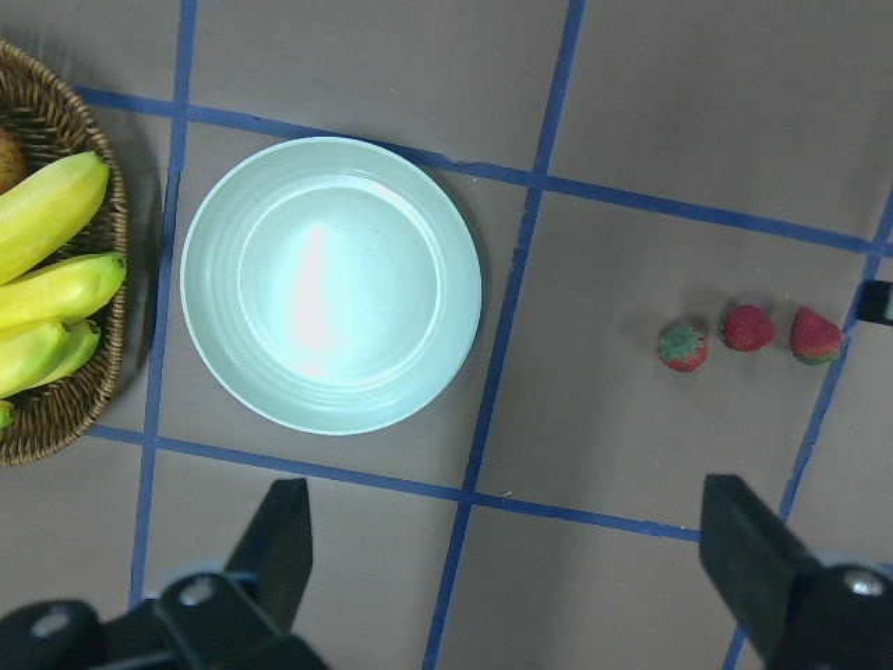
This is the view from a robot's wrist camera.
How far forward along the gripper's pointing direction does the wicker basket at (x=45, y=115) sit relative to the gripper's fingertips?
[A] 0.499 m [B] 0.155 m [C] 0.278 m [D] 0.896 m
[C]

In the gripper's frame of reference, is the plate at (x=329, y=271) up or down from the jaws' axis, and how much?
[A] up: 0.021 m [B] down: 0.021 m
[A]

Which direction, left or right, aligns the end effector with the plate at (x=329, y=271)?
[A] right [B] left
[B]

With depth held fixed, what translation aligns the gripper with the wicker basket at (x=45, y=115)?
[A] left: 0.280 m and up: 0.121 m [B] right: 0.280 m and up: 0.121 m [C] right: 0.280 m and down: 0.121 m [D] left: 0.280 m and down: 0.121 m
[A]

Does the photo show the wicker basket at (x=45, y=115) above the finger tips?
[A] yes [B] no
[A]

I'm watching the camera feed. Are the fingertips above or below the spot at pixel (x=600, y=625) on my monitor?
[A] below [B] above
[B]

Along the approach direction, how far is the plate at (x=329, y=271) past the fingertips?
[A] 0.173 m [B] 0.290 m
[B]

